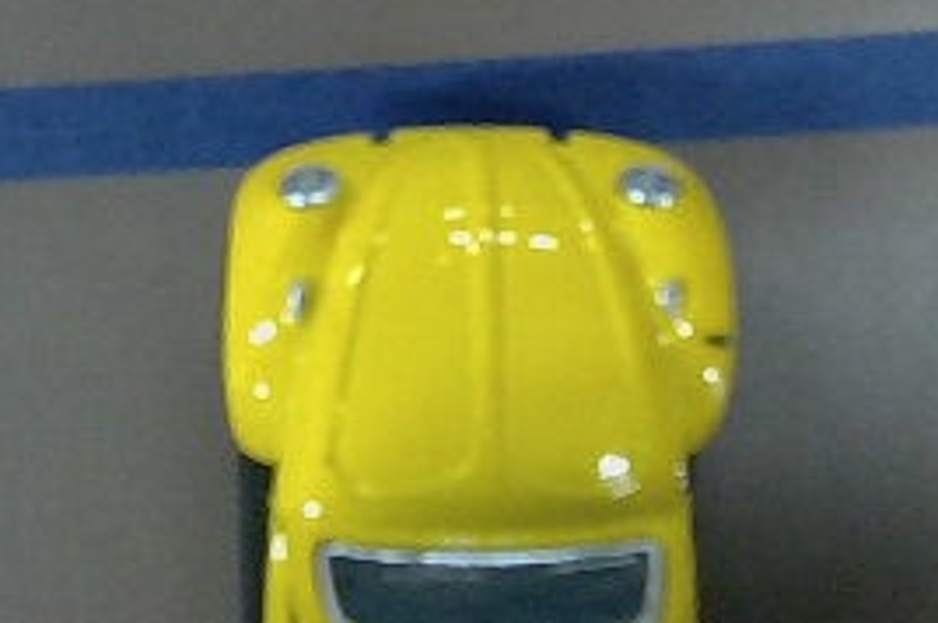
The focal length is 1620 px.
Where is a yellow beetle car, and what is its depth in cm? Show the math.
Location: (481, 320)
Edges: (264, 582), (694, 582)
Span in pixels = 694 - 264 = 430 px
True span ≈ 3.9 cm
Distance = focal length × true span / span in pixels = 1620 × 3.9 / 430 = 14.7 cm
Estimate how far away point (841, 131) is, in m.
0.175
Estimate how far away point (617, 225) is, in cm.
15.0
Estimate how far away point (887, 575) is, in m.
0.180
